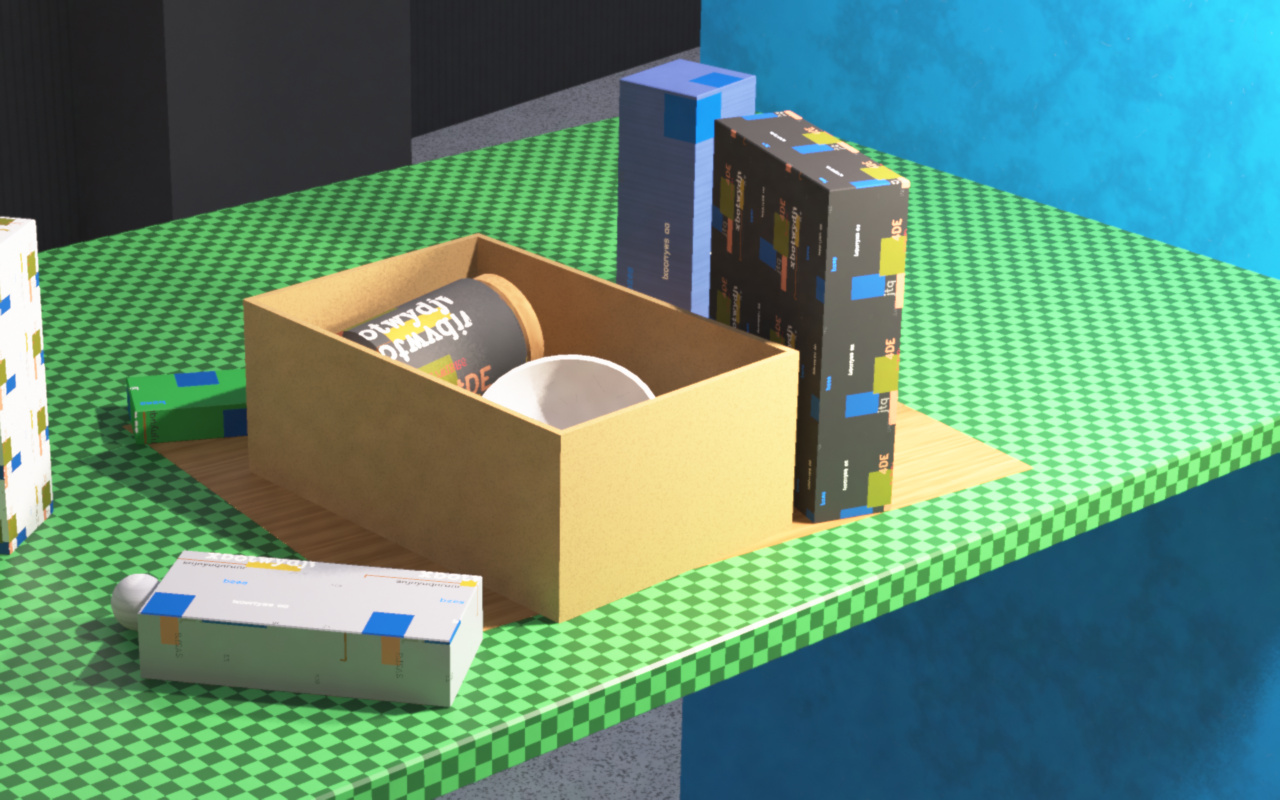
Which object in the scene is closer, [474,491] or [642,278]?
[474,491]

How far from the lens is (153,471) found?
1882mm

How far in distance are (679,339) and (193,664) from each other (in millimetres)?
408

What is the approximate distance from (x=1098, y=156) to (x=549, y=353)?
648 millimetres

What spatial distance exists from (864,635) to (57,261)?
894 mm

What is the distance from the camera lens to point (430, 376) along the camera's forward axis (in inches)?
67.79

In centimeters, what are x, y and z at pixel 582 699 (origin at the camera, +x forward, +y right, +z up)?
(160.8, -3.2, -16.8)

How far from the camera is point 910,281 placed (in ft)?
7.390

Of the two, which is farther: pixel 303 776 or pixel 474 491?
pixel 474 491

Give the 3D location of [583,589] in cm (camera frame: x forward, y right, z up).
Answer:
(169.3, -3.3, -11.2)

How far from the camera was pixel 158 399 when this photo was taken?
6.335ft

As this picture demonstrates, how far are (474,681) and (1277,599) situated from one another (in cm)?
95.7

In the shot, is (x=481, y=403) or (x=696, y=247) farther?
(x=696, y=247)

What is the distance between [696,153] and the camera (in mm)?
2038

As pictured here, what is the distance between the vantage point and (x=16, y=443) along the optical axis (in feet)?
5.746

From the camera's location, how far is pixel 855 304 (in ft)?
5.829

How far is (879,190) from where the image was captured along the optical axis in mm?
1754
